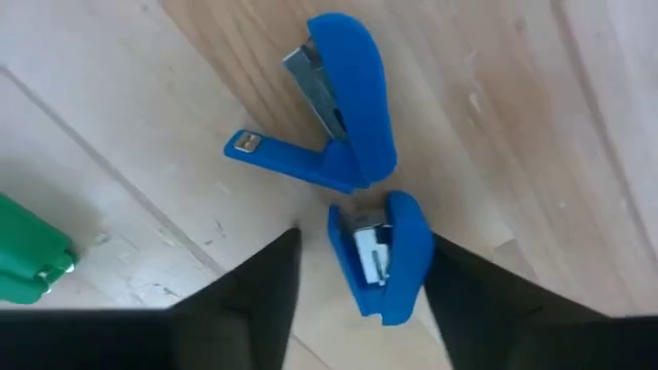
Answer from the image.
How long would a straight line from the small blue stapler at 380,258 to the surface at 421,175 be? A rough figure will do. About 0.03 meters
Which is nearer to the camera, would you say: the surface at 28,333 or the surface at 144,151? The surface at 28,333
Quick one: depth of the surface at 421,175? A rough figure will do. About 0.10 meters
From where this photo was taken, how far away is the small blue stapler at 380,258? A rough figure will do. About 0.09 meters
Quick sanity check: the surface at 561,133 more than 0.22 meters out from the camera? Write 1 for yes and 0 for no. 0
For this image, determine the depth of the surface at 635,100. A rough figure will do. About 0.09 meters
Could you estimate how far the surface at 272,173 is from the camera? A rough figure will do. About 0.10 meters
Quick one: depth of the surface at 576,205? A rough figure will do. About 0.10 meters
